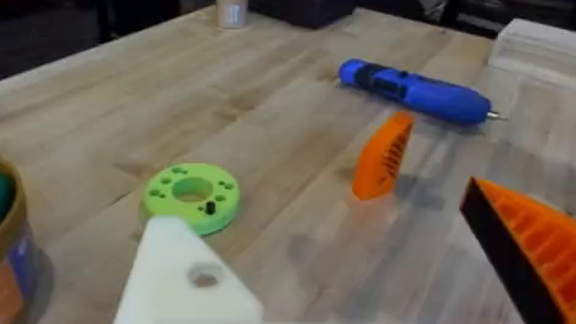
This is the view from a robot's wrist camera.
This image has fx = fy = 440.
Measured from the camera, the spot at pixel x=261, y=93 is 0.621 meters away.
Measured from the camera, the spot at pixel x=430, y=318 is 0.346 meters away.
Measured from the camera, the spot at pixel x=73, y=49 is 2.500 meters away.
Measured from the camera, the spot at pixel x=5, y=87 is 0.581 meters away.
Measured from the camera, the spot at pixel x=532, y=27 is 0.772 meters away.
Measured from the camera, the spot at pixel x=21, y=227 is 0.271 meters away.
